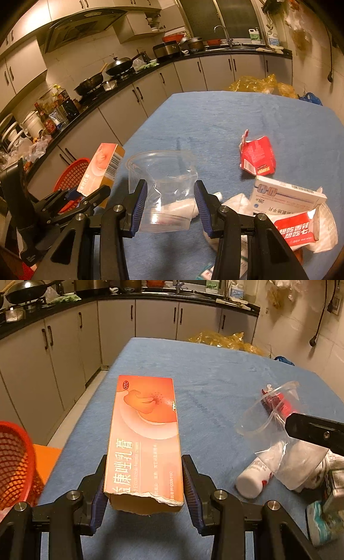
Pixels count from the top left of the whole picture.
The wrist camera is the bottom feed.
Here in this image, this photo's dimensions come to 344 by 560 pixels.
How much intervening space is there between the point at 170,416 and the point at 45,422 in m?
1.093

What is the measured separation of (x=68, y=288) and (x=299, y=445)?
81.07 inches

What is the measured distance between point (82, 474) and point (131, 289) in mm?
1821

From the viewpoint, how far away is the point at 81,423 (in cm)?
21.2

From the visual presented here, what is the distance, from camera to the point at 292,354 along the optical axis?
85.4 centimetres

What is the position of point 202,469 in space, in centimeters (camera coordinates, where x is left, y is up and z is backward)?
(-3.3, -5.3, -19.0)

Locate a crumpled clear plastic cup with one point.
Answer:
(267,410)

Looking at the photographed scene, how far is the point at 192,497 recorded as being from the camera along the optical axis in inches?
3.43

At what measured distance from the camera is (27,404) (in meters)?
0.723

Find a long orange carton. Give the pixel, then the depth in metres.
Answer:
(145,440), 0.112 metres

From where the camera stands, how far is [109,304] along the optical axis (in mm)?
1271

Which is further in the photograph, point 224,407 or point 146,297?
point 146,297

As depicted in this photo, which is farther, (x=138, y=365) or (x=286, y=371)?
(x=286, y=371)

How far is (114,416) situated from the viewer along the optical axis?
0.118 metres

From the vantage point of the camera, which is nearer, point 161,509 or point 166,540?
point 161,509

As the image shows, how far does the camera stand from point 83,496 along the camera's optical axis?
7.5cm

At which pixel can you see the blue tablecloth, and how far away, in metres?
(207, 381), 0.336 metres

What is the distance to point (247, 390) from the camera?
1.089 ft

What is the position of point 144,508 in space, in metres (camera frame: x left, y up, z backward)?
(0.015, -0.053, -0.100)

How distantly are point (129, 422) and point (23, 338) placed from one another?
0.898 metres
